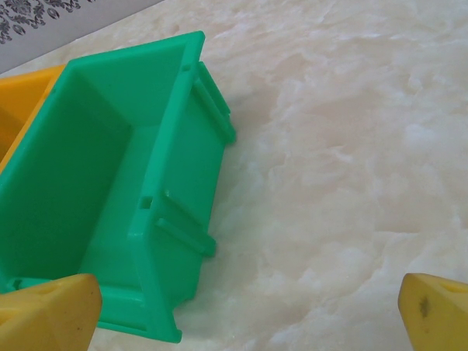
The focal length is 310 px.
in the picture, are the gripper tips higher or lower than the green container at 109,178 Lower
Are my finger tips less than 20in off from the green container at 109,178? Yes
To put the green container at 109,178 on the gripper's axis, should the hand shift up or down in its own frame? Down
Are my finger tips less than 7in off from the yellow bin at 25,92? No
